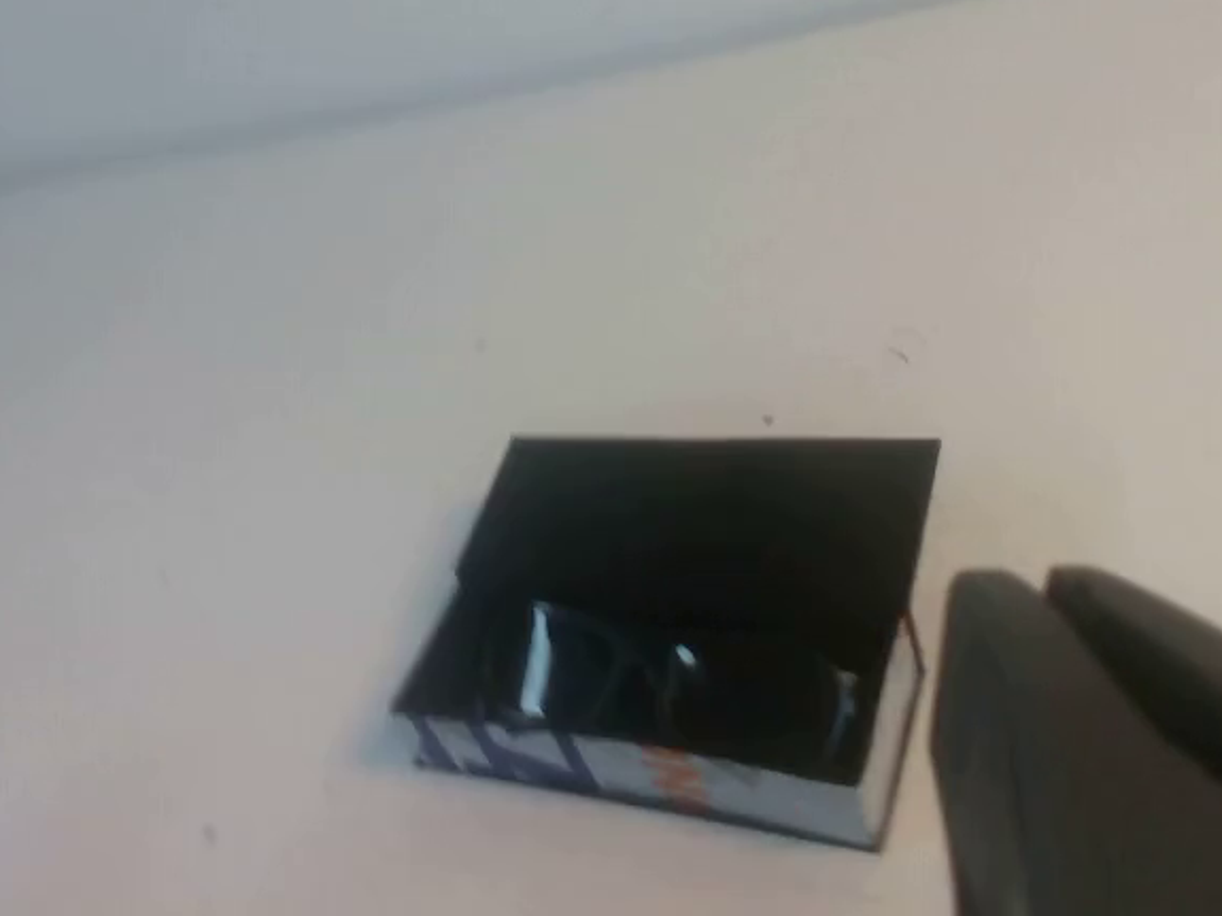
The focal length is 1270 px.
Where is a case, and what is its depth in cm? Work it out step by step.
Position in the image: (621, 772)
Endpoints: (460, 563), (921, 649)
Size in pixels = sqrt((921 - 460)^2 + (649 - 563)^2) = 469 px
Real size ≈ 16.4 cm
Distance = focal length * real size / size in pixels = 1270 * 16.4 / 469 = 44.4 cm
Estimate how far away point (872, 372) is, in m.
0.53
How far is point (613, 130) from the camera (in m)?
0.75
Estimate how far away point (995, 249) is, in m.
0.56
